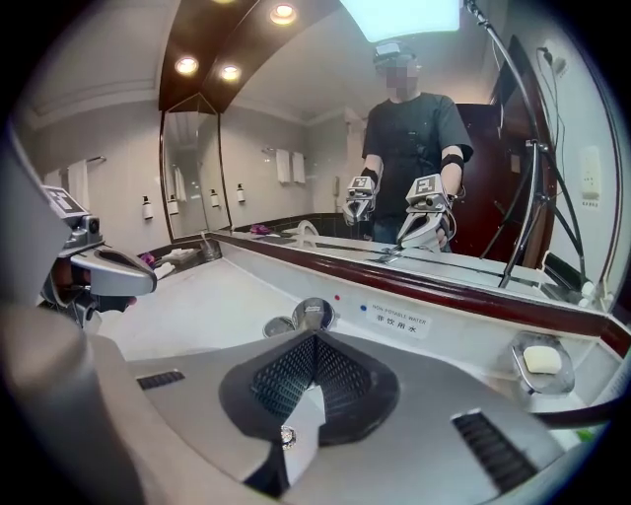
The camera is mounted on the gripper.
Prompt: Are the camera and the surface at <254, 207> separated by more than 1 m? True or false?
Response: true

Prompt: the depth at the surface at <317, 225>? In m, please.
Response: approximately 2.0 m

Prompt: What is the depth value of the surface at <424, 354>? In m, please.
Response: approximately 0.2 m

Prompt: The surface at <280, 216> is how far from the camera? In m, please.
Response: approximately 1.7 m

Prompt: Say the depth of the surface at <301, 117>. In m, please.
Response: approximately 1.5 m

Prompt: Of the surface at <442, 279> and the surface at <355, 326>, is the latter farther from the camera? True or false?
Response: true

